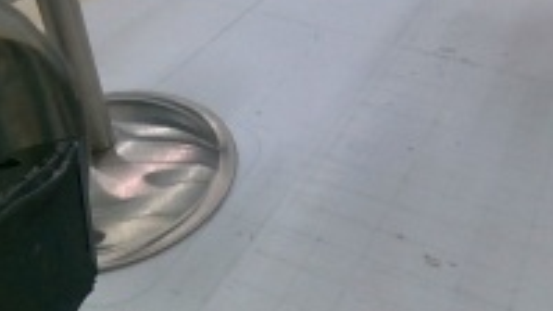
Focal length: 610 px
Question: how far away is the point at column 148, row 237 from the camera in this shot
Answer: ~11.9 inches

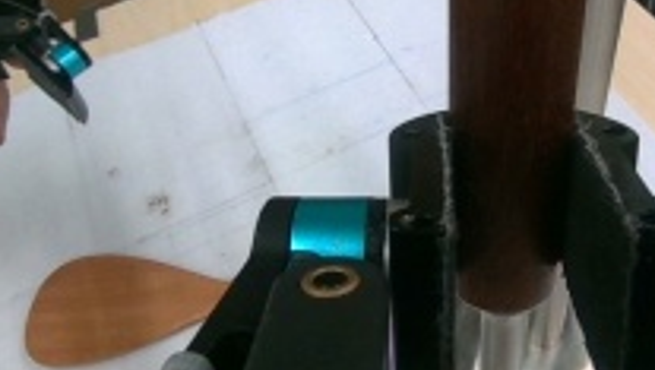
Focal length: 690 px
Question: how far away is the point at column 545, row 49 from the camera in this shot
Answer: ~3.2 inches

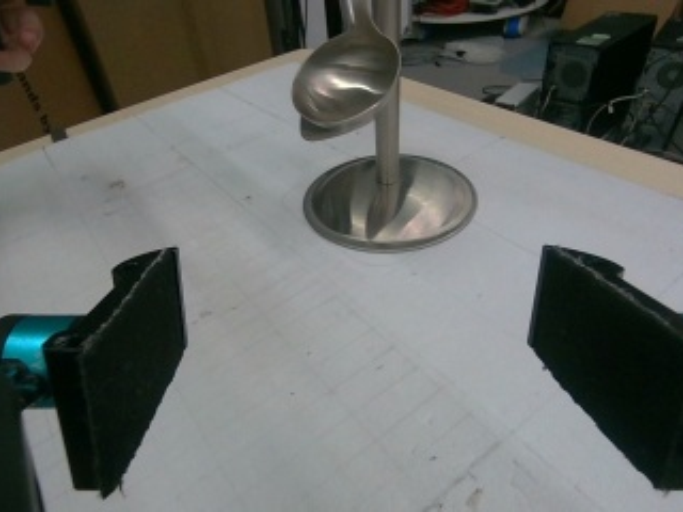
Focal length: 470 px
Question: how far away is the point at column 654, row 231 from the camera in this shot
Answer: ~13.7 inches

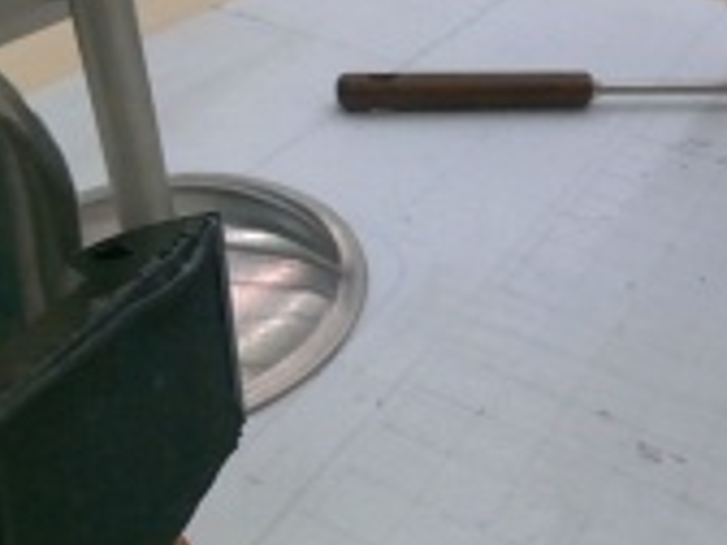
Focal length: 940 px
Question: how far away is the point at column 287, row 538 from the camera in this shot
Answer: ~11.0 inches

